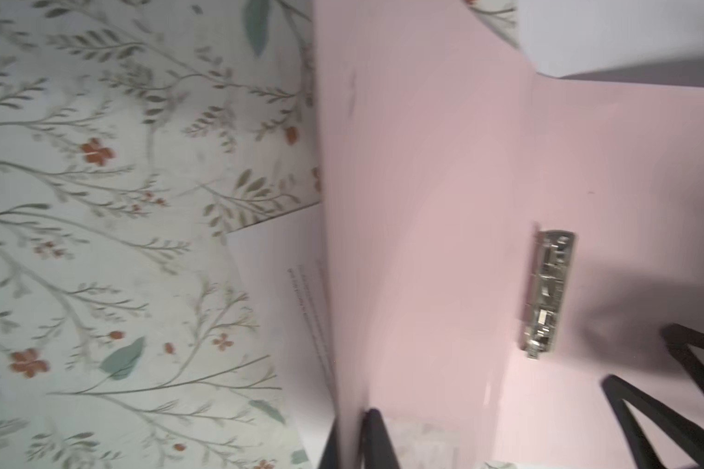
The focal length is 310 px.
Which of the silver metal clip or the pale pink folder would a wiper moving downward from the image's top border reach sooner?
the pale pink folder

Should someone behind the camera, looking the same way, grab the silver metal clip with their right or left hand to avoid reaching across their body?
right

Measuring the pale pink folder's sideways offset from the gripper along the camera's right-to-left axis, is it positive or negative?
negative

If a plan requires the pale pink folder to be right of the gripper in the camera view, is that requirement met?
yes

